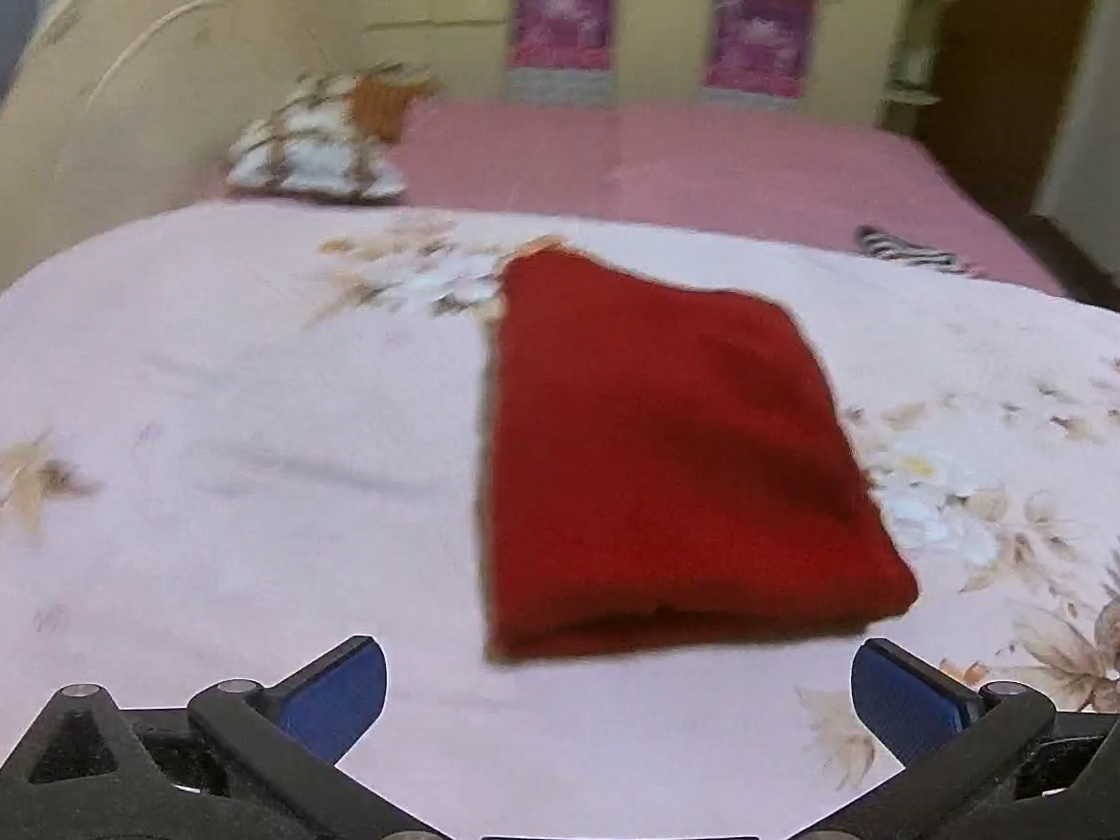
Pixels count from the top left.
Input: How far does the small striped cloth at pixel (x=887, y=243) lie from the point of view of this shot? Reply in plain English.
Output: Depth: 130.0 cm.
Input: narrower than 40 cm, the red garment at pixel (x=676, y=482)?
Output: yes
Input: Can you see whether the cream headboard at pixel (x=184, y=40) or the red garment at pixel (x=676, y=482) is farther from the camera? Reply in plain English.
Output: The cream headboard is the more distant one.
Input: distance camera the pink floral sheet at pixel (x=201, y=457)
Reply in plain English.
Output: Depth: 39.5 cm.
